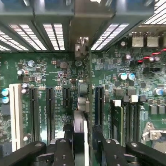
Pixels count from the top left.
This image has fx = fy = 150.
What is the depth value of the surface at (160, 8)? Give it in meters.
roughly 0.119 meters
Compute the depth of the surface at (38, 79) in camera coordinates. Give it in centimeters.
roughly 17.8 centimeters
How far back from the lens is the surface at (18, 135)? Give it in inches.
roughly 6.6 inches
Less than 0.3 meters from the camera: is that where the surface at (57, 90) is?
yes
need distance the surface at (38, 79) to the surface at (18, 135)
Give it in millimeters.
roughly 70 millimeters
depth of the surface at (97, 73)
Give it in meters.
roughly 0.185 meters
